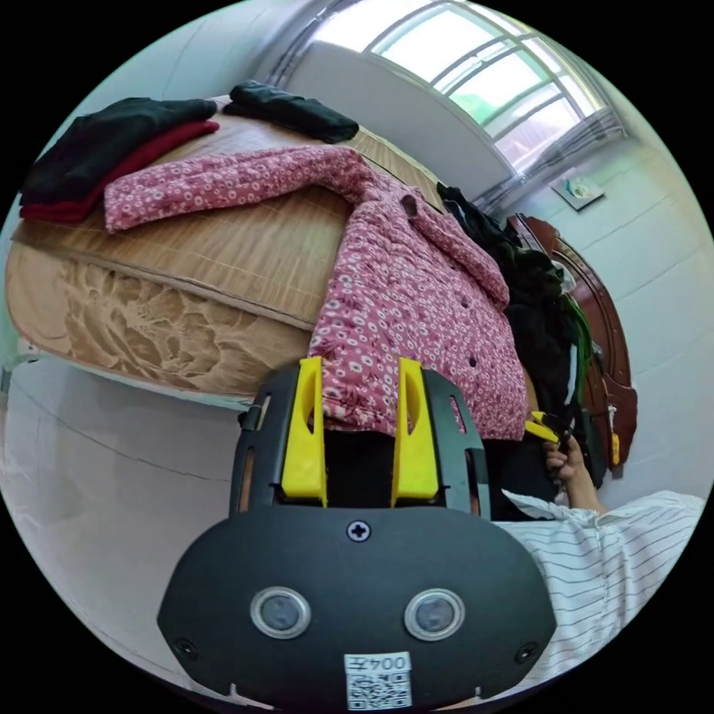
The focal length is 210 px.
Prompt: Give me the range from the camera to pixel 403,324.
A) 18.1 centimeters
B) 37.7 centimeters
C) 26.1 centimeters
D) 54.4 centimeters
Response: C

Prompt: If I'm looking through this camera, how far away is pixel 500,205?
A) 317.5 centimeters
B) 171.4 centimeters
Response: B

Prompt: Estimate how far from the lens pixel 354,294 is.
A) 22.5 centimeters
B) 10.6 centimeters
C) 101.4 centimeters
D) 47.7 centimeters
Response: A

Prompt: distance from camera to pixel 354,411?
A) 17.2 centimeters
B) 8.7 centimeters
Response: A

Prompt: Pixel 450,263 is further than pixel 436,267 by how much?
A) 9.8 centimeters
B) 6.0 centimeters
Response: B

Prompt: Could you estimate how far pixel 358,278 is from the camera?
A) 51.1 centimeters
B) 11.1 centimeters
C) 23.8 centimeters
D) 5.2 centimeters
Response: C

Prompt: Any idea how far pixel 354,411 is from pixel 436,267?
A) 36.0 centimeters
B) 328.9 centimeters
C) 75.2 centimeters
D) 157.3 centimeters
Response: A

